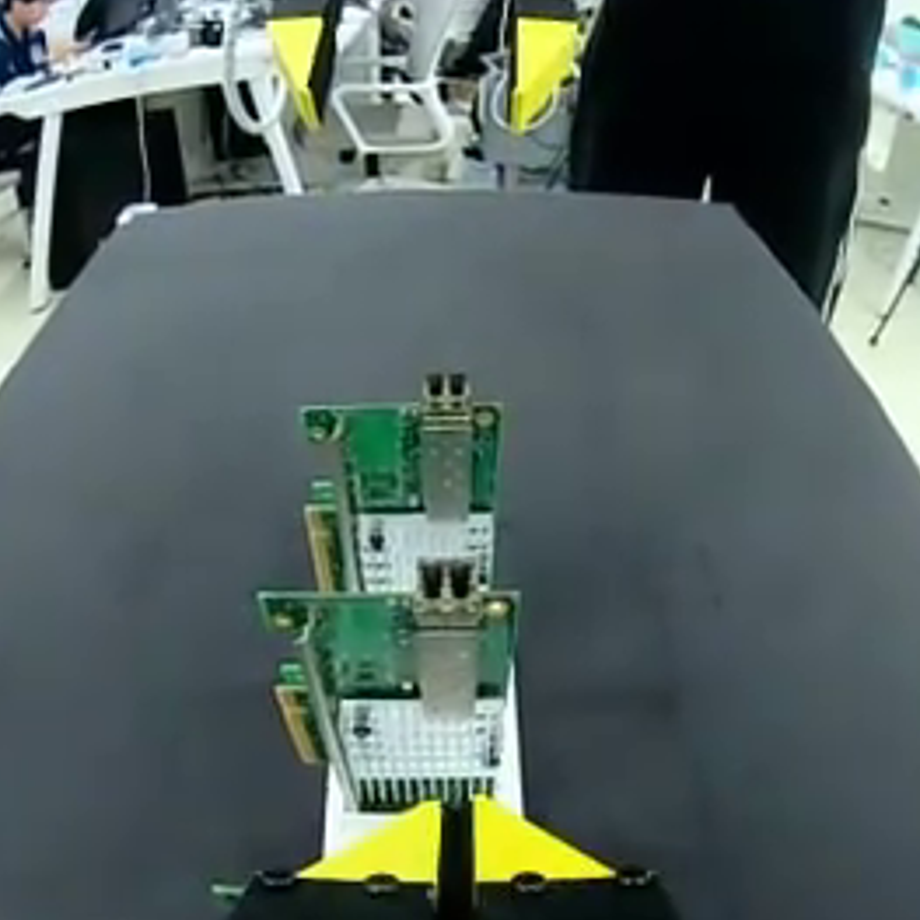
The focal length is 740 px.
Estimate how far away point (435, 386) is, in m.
0.216
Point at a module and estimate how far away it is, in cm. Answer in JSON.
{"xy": [411, 494], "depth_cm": 25.0}
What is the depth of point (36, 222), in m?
1.930
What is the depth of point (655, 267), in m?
0.598
